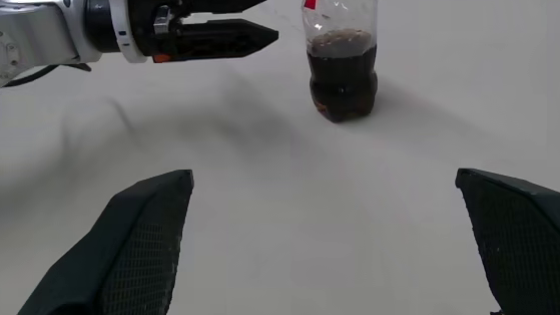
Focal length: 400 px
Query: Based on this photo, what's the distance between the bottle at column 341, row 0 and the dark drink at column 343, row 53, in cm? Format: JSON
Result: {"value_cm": 4.1}
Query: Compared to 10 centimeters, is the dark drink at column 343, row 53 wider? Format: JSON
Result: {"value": false}
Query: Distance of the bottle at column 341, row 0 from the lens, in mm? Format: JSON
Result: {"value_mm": 296}
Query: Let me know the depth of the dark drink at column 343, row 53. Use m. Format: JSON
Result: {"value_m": 0.314}
